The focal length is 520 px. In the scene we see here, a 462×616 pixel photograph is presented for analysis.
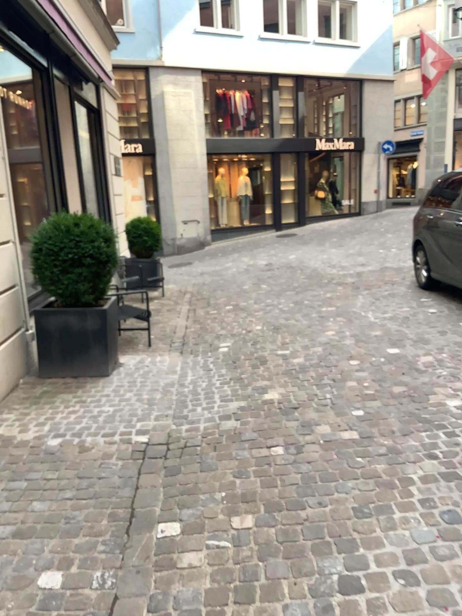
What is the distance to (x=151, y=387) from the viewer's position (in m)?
4.10

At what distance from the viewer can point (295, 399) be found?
358 centimetres

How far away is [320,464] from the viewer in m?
2.67

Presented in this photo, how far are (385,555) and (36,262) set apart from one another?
136 inches

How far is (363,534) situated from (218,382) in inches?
82.8

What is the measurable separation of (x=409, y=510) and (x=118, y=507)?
1.33 meters

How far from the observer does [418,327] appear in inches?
193

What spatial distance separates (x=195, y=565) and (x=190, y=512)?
34cm

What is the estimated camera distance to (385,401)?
3.37 metres

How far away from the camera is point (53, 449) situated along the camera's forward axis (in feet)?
10.0

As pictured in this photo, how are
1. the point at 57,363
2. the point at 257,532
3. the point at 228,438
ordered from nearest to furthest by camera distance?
1. the point at 257,532
2. the point at 228,438
3. the point at 57,363

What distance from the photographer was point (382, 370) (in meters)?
3.94

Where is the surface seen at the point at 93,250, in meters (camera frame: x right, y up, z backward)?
(-1.14, 0.43, -4.31)

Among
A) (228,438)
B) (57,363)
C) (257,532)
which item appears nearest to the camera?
(257,532)

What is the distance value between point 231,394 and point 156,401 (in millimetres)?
550

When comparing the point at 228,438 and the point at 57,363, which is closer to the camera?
the point at 228,438

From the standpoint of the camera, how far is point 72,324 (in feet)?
14.2

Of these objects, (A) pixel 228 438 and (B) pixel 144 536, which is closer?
(B) pixel 144 536

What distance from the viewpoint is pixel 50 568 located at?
2.07m

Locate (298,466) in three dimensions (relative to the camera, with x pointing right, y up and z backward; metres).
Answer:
(0.35, -0.86, -2.67)

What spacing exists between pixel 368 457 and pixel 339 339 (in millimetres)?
2235

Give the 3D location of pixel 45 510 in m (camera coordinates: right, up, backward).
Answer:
(-0.87, -0.99, -2.44)
